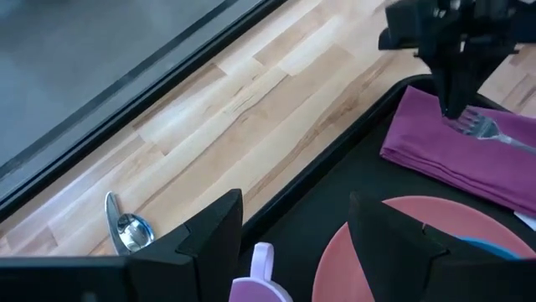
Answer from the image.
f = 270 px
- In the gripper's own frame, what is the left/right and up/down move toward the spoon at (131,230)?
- 18.5 centimetres left, 15.0 centimetres down
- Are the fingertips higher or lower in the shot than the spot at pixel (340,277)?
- higher
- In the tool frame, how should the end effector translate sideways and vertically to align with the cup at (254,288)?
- 2.5 centimetres left, 14.2 centimetres down
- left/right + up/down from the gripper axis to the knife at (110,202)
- 24.0 centimetres left, 14.3 centimetres down
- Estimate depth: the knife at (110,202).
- 38.7 centimetres
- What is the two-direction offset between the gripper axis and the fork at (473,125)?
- 23.9 centimetres right, 2.4 centimetres down
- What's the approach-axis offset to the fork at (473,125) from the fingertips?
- 22.6 centimetres
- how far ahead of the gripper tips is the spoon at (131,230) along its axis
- 18.7 centimetres
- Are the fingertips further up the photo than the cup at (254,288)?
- yes
